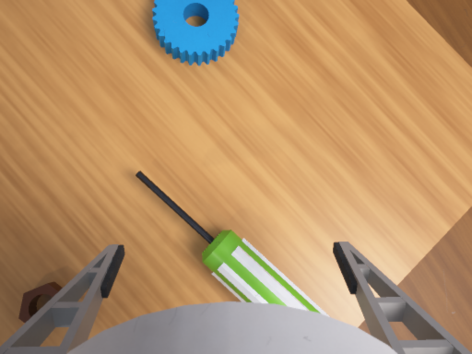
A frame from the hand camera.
The off-center distance of the nut seen at (33, 299) from the gripper centerline is nine centimetres to the left.
Laterally, the gear seen at (192, 38) lies away from the gripper tips by two centimetres to the left.
From the end effector fingertips to the screwdriver seen at (241, 265) it is four centimetres.
